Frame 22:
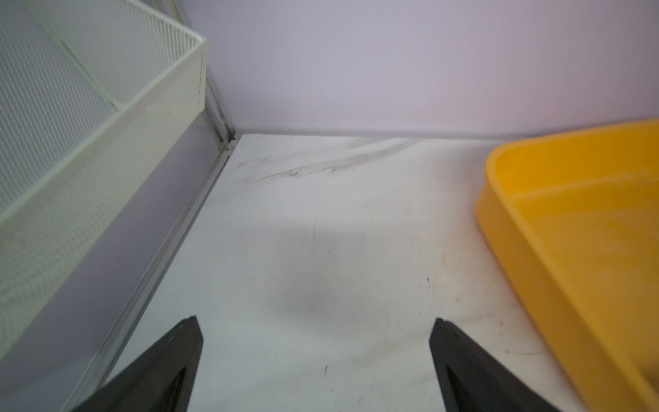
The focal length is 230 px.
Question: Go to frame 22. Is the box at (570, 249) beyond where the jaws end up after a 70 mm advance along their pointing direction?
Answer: Yep

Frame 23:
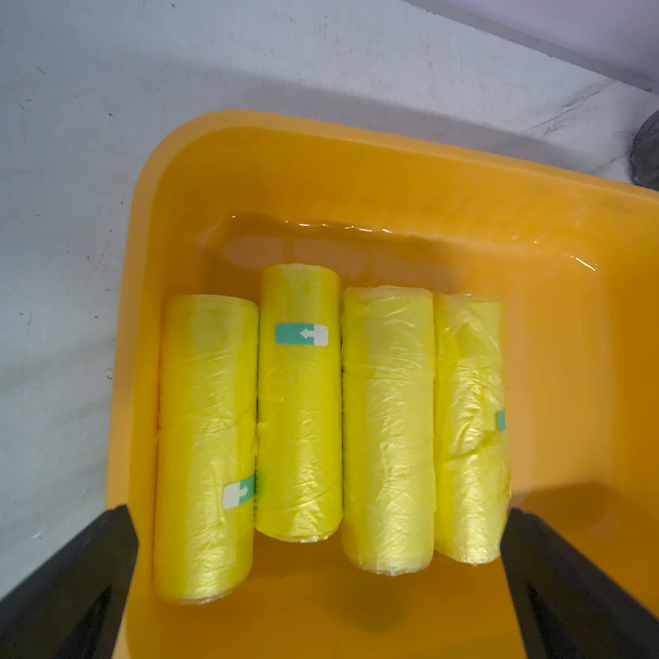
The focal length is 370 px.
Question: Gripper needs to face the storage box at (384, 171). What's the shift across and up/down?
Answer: Right 27 mm, then up 67 mm

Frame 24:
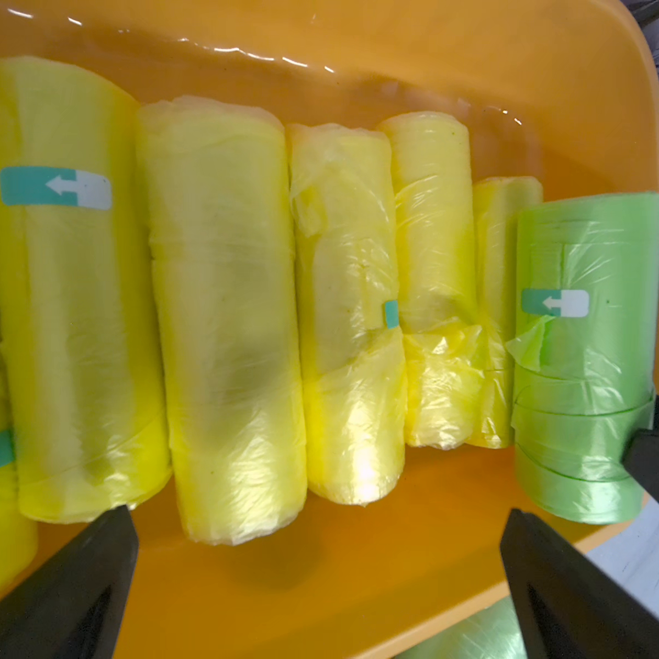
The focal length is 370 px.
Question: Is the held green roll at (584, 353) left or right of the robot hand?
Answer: Right

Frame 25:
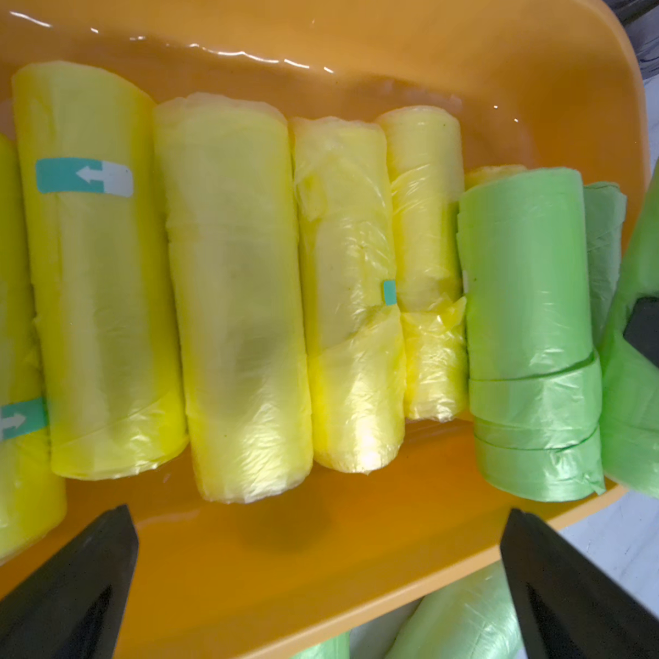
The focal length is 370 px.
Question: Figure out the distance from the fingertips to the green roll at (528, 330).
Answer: 98 mm

